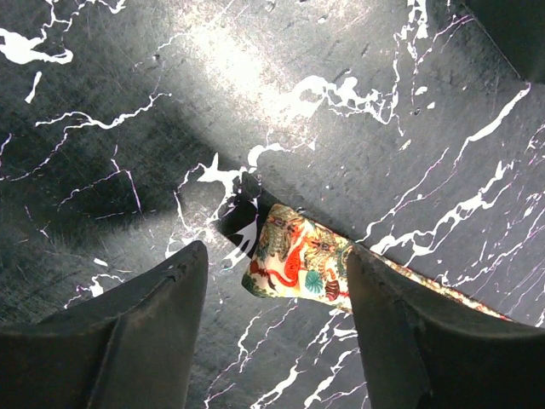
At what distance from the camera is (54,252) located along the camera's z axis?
152 millimetres

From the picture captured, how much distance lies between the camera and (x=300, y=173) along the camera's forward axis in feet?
0.59

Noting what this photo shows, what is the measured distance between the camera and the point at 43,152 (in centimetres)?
13.6

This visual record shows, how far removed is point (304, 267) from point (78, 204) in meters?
0.10

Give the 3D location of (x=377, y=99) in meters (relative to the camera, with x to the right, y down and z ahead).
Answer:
(0.051, -0.051, 0.178)

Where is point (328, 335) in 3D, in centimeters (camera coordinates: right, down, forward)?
(3.6, 8.5, 23.7)

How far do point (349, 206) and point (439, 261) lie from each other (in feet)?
0.31

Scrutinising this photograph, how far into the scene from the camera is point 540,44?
0.17 meters

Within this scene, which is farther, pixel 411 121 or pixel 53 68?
pixel 411 121

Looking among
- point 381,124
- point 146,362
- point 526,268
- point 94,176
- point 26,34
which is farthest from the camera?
point 526,268

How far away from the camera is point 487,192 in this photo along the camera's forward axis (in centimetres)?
23.7

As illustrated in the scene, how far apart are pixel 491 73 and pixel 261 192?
14.3cm

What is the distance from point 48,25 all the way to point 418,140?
0.566ft

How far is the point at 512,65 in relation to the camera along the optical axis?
0.656ft

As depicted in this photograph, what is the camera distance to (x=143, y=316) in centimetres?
8.4

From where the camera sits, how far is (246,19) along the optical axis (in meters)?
0.14

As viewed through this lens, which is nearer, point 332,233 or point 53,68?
point 53,68

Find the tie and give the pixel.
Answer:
(302, 268)
